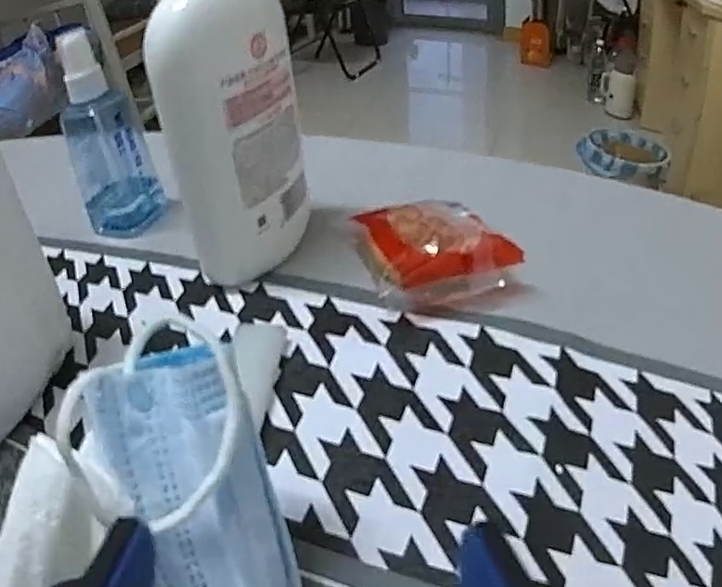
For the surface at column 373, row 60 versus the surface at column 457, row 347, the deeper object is the surface at column 373, row 60.
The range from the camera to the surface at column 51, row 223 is 35.2 cm.
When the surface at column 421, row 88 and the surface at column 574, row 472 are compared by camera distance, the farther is the surface at column 421, row 88.
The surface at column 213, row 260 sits 26.6 cm from the camera.
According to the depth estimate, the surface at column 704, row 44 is 125.5 cm from the camera.
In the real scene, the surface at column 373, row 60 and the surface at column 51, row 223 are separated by 296.4 cm, point to point.
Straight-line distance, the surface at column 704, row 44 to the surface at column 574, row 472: 158.6 cm.
